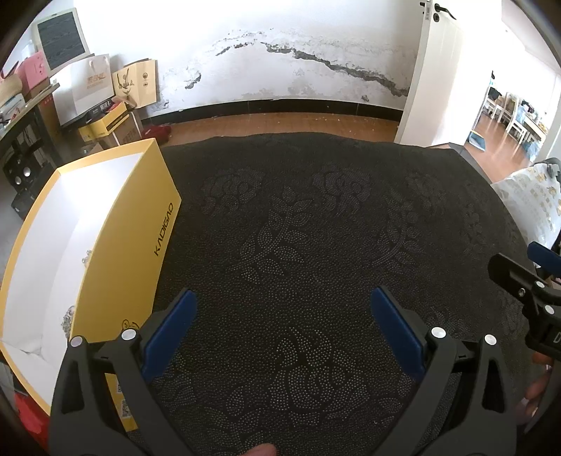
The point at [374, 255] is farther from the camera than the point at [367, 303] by three centimetres.
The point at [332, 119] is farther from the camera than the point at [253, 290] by one hundred fifteen centimetres.
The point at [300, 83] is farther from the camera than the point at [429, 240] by ninety-eight centimetres.
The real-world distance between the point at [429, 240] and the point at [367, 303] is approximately fourteen centimetres.
